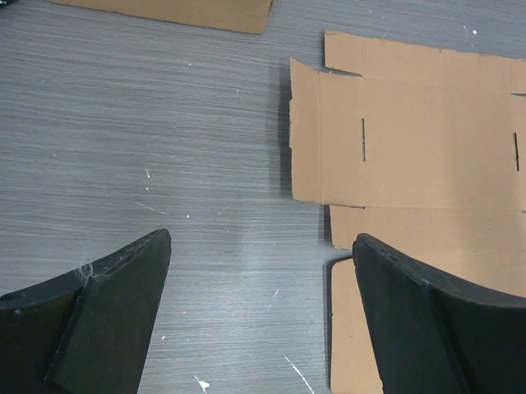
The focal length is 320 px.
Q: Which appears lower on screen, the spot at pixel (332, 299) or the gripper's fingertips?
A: the spot at pixel (332, 299)
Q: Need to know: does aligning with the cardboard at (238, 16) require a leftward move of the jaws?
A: yes
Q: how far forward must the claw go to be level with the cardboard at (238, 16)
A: about 334 mm
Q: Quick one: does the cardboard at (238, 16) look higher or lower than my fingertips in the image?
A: higher
